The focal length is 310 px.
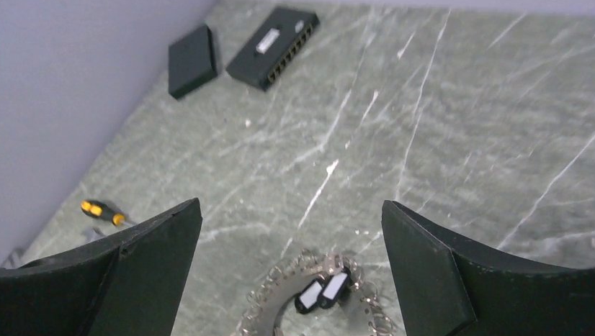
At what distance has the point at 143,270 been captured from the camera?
0.318 ft

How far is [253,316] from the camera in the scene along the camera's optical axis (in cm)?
36.0

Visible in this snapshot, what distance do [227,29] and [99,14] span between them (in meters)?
0.240

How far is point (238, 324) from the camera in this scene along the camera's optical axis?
363 millimetres

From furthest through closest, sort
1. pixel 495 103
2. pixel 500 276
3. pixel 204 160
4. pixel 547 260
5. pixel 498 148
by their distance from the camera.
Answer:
1. pixel 204 160
2. pixel 495 103
3. pixel 498 148
4. pixel 547 260
5. pixel 500 276

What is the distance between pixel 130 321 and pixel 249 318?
0.301 metres

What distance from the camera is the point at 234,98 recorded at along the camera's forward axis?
0.550m

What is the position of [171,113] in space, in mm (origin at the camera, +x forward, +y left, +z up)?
(614, 245, 107)

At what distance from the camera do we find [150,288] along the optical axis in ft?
0.331

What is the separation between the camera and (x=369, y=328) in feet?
0.997

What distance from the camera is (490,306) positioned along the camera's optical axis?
0.207 ft

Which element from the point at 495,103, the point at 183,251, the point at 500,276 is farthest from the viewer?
the point at 495,103

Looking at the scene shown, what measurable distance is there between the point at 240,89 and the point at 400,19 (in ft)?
0.935

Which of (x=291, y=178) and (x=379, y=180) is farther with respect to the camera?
(x=291, y=178)

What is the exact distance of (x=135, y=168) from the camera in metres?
0.585

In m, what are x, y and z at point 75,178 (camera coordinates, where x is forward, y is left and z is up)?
(0.658, 0.466, -0.021)

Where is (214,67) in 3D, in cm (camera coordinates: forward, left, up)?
(59.8, 15.9, 19.3)

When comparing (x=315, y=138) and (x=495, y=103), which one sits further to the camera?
(x=315, y=138)

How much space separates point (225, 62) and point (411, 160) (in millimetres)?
418

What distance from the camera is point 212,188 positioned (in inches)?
18.77

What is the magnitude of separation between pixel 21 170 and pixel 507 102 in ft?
2.603

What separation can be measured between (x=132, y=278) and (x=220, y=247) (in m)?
0.345

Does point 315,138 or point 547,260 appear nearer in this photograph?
point 547,260
